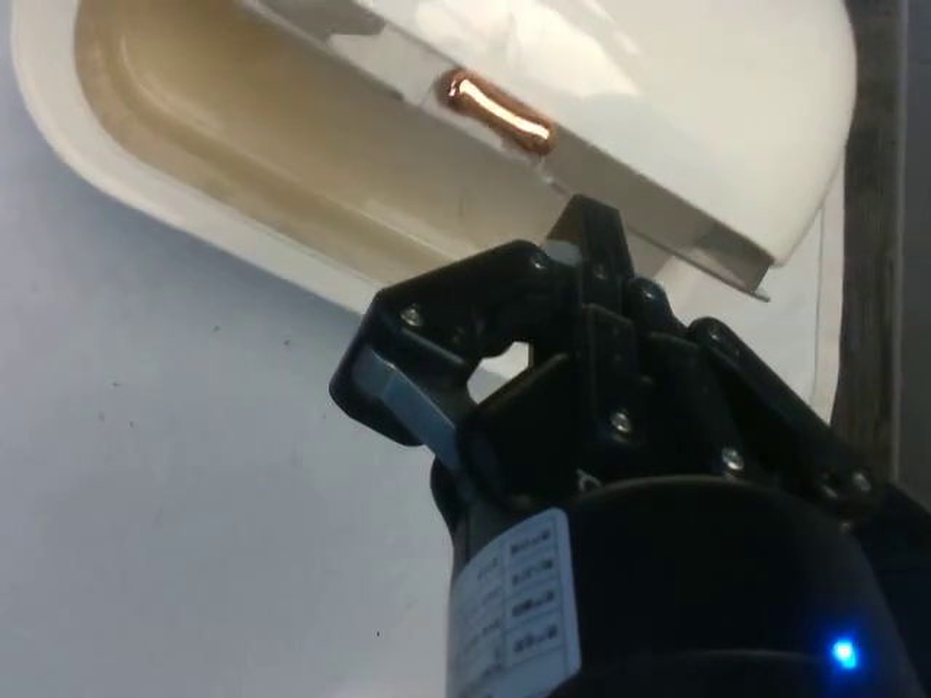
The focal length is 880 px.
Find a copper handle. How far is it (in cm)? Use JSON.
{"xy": [499, 111], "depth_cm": 30.1}
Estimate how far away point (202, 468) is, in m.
0.60
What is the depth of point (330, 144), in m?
0.54
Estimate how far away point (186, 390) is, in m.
0.58
